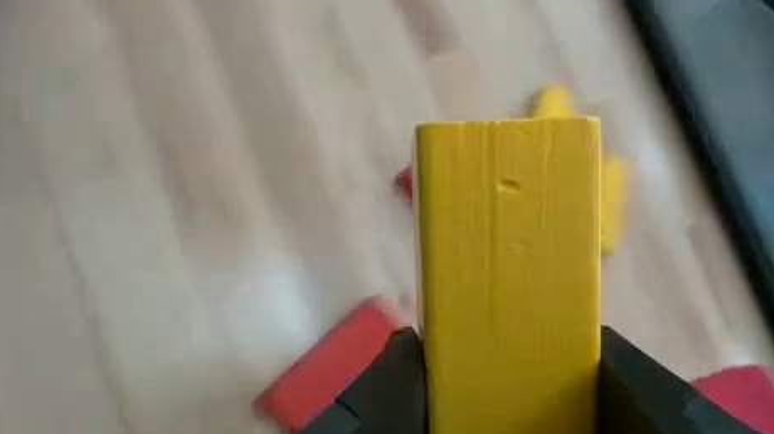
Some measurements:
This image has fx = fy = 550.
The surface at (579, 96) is 0 mm above the tabletop.
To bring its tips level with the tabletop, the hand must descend 187 mm.
